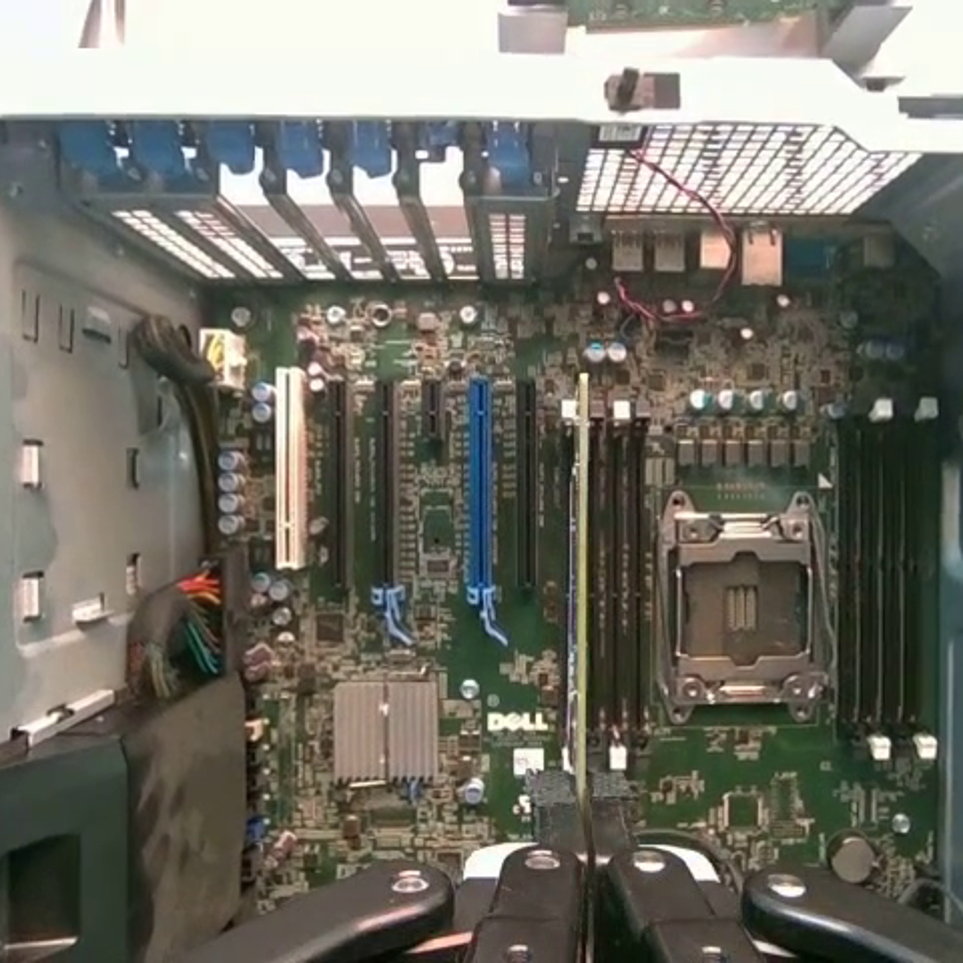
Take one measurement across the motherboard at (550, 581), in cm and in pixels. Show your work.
True size ≈ 30.4 cm
Edges: (252, 590), (934, 570)
Size in the image = √((934 − 252)² + (590 − 570)²) = 682 px
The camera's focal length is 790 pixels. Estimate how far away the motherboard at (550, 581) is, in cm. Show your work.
Distance from the camera = focal length × true size ÷ size in the image = 790 × 30.4 ÷ 682 = 35.2 cm
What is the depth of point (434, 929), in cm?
8.2
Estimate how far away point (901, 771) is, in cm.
35.7
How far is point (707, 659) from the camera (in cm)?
35.0
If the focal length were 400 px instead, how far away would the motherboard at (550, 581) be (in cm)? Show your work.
Distance from the camera = focal length × true size ÷ size in the image = 400 × 30.4 ÷ 682 = 17.8 cm
